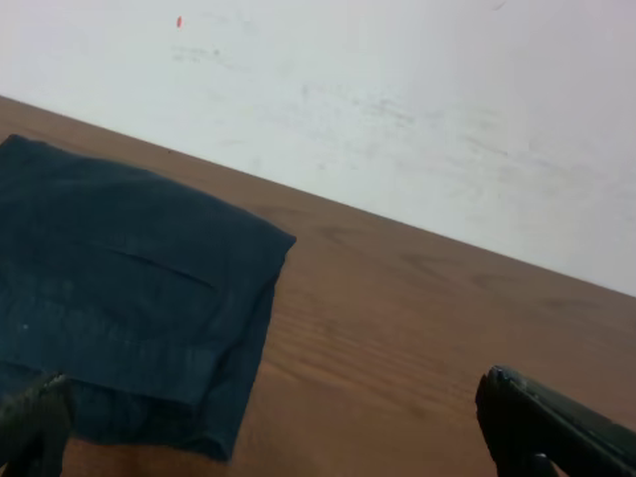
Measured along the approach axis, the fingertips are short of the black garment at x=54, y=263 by 17.4 cm.
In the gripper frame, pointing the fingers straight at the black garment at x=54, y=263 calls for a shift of 14.5 cm to the left and 6.5 cm down.
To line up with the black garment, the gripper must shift left.
